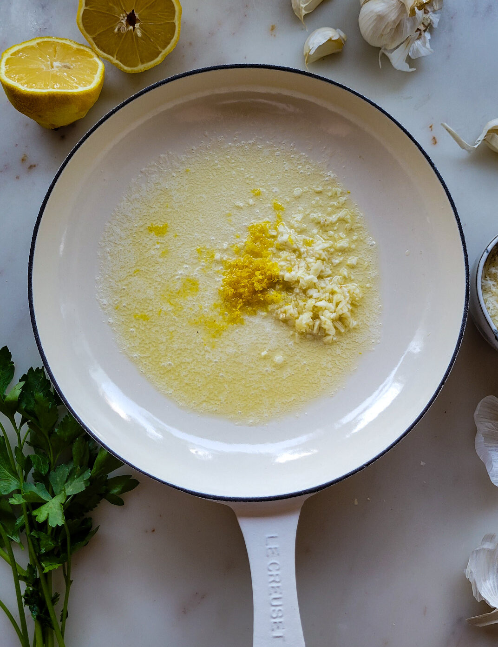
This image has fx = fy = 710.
the yellow zest pile depth estimate = 429 millimetres.
range to point x=343, y=514 = 447 millimetres.
distance the yellow zest pile @ x=251, y=276 to point x=139, y=342 = 81 millimetres.
point x=139, y=342 distance from viewpoint = 442 millimetres.
estimated depth of point x=386, y=202 = 445 millimetres.
point x=452, y=256 depth value = 428 millimetres.
